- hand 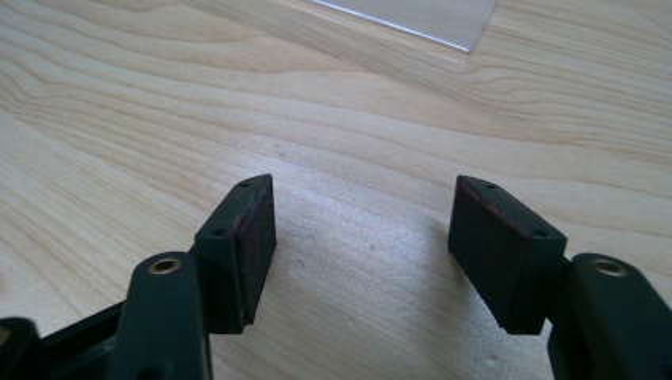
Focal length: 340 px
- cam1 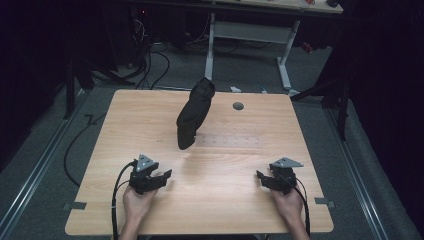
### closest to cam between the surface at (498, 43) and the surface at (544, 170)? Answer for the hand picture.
surface at (544, 170)

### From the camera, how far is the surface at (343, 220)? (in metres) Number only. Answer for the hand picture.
0.110

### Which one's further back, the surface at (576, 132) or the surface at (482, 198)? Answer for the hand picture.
surface at (576, 132)

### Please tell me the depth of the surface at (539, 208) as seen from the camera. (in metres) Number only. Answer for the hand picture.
0.113

